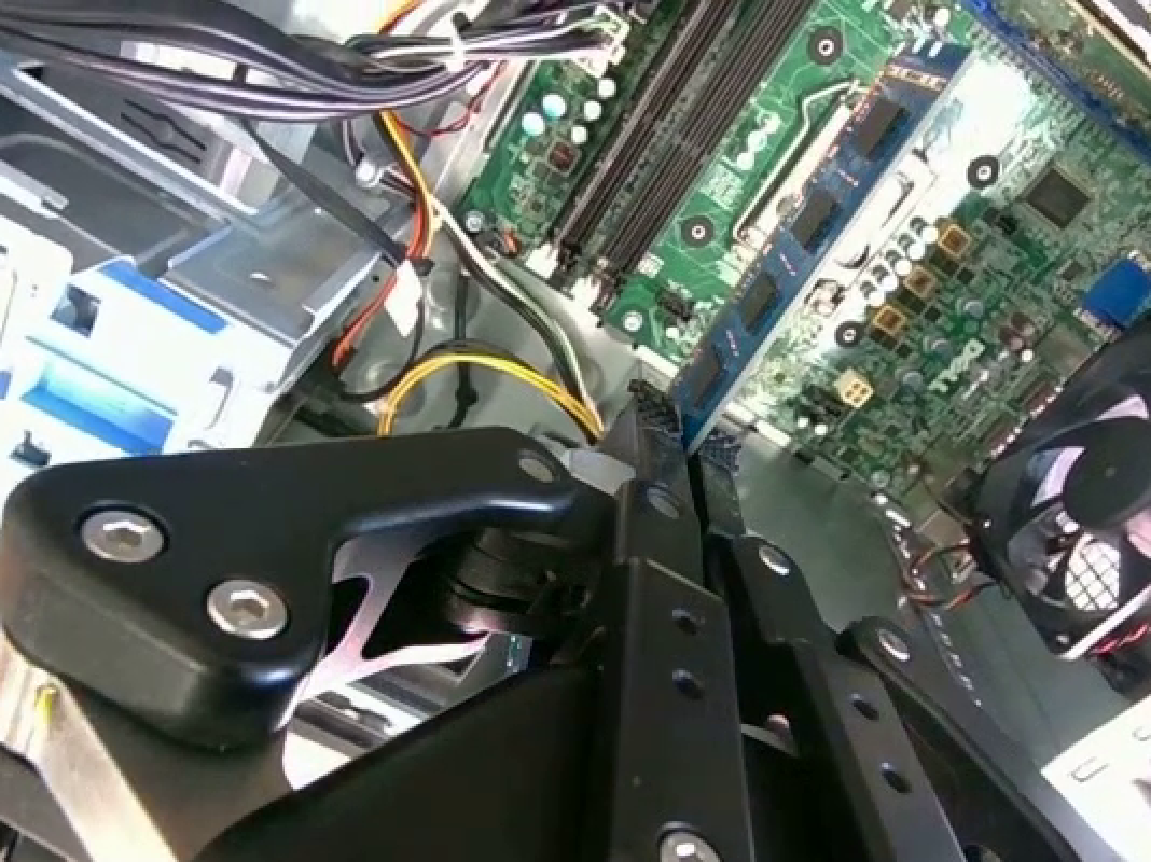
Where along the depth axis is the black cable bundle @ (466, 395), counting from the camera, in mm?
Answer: Roughly 373 mm.
